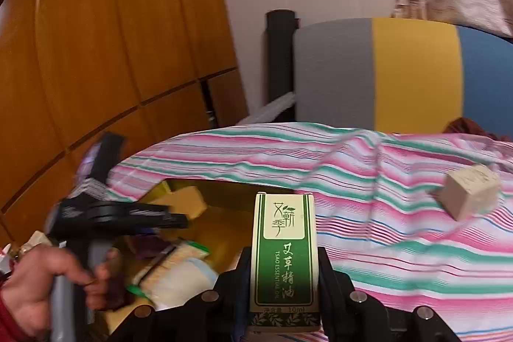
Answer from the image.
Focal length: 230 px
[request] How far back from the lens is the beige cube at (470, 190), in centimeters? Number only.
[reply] 22.1
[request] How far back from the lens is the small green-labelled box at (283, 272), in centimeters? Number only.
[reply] 9.8
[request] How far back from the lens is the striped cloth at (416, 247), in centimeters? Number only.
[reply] 21.5
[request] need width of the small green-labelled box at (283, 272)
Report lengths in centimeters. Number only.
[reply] 3.1
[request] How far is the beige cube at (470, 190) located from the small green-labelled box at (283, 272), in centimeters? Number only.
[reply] 27.4
